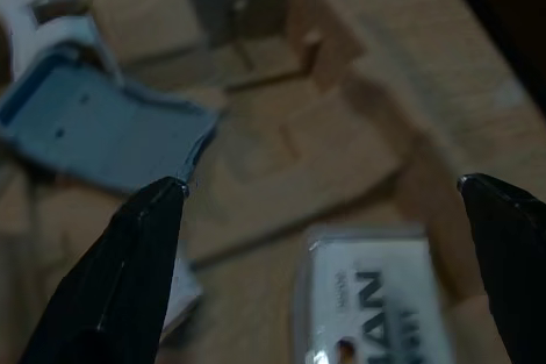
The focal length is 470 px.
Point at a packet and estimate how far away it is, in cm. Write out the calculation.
Position in the image: (381, 326)
Edge pixels: (291, 318), (442, 316)
Size in the image = √((442 − 291)² + (318 − 316)²) = 151 px
Actual size ≈ 5.0 cm
Distance from the camera = focal length × actual size / size in the image = 470 × 5.0 / 151 = 15.6 cm
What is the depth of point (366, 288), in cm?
16.1
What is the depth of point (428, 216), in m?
0.183
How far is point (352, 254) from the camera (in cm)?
16.9
